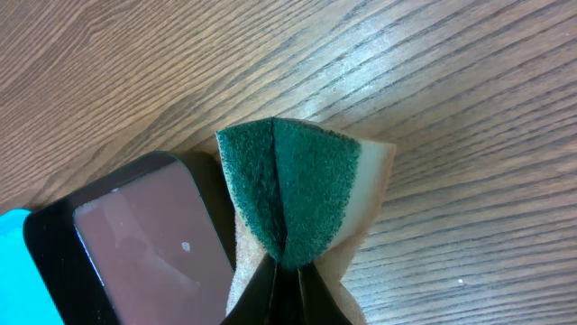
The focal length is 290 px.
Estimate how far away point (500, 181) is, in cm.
16.7
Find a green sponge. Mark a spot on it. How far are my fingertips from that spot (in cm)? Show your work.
Where the fingertips would meet: pixel (285, 268), depth ≈ 9.5 cm
Green sponge: pixel (289, 159), depth ≈ 8.4 cm
Forward = object depth - fingertip depth = 8.4 - 9.5 = -1.1 cm
Right of the fingertips ≈ 0.1 cm
Down from the fingertips ≈ -3.5 cm
Total distance = sqrt(forward^2 + right^2 + down^2) = sqrt((-1.1)^2 + 0.1^2 + (-3.5)^2) = 3.7 cm
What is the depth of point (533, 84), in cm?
15.5
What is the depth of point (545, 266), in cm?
16.8
